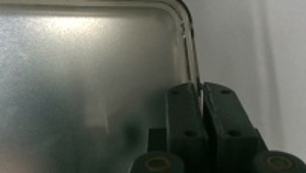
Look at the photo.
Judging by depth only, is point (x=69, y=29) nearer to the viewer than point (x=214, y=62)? Yep
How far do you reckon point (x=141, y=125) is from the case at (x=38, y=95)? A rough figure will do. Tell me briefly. They're about 4cm apart.
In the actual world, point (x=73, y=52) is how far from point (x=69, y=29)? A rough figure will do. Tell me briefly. Around 1cm, point to point.
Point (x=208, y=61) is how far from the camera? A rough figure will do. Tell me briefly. It's about 16cm away.
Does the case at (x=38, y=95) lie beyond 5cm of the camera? Yep
